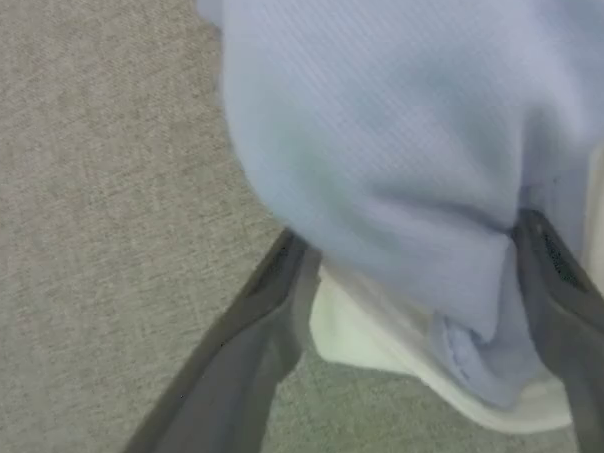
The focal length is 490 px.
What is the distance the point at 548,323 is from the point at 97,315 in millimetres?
117

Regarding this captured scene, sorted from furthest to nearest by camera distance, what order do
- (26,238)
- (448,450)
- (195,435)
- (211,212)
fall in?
(26,238), (211,212), (448,450), (195,435)

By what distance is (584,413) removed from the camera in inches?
2.66

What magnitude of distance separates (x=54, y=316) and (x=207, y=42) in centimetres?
8.7

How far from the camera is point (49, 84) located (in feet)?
0.507

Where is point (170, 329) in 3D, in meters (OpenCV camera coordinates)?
(-0.033, 0.026, 0.137)

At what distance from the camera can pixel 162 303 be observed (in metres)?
0.138

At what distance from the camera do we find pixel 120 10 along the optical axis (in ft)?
0.476

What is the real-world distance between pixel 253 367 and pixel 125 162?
0.285 feet

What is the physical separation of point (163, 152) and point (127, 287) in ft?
0.122

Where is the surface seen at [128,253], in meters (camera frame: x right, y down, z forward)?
(-0.045, 0.007, 0.142)

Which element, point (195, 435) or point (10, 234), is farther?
point (10, 234)

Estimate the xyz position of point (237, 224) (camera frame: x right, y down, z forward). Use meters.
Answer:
(-0.016, -0.001, 0.129)

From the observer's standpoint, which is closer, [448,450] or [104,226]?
[448,450]

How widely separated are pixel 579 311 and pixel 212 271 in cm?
8.9

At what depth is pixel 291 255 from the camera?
0.302 ft

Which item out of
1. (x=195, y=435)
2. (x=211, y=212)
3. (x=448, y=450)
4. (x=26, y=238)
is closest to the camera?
(x=195, y=435)

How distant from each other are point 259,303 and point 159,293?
6.3 centimetres

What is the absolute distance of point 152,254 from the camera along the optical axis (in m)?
0.139

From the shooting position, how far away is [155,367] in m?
0.139

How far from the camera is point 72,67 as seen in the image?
151mm

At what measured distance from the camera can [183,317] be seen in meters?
0.135

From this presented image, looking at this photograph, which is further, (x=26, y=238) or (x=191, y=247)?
(x=26, y=238)
